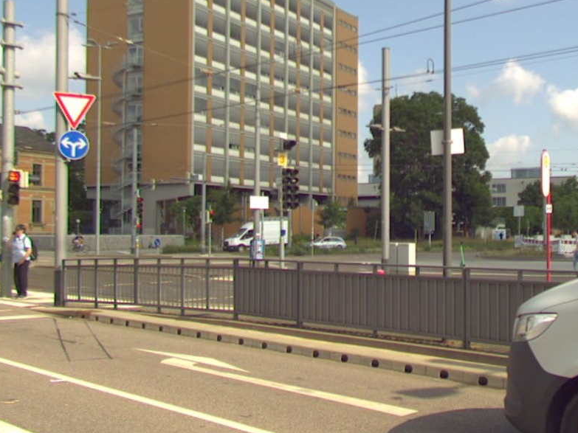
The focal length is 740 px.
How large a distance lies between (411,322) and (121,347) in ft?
13.6

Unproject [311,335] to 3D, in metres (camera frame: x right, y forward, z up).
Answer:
(0.33, 10.19, -1.61)

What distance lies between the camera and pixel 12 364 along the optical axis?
904 centimetres

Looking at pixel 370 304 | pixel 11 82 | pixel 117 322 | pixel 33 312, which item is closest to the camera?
pixel 370 304

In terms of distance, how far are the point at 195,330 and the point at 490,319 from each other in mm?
5016

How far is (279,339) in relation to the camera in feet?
34.4

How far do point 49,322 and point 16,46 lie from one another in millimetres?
6425

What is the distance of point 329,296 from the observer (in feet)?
33.4

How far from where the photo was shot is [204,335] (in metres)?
11.2

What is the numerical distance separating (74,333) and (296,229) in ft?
164

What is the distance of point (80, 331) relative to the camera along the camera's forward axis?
40.6ft

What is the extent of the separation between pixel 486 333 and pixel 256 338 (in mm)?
3572

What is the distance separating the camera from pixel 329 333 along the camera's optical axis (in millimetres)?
10117

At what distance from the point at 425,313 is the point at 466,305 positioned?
0.66 m

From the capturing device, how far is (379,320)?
951 cm

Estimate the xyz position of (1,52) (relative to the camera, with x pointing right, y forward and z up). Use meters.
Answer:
(-6.08, 16.34, 3.41)

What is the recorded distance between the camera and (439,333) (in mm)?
8807

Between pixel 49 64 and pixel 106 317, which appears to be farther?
pixel 49 64

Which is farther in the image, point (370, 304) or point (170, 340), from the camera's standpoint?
point (170, 340)

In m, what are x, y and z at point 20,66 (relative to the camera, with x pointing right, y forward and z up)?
(-5.76, 16.56, 3.17)

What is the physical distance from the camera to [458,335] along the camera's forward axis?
28.2ft

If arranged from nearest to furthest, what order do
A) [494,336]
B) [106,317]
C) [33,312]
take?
[494,336]
[106,317]
[33,312]

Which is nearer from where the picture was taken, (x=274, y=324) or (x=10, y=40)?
(x=274, y=324)
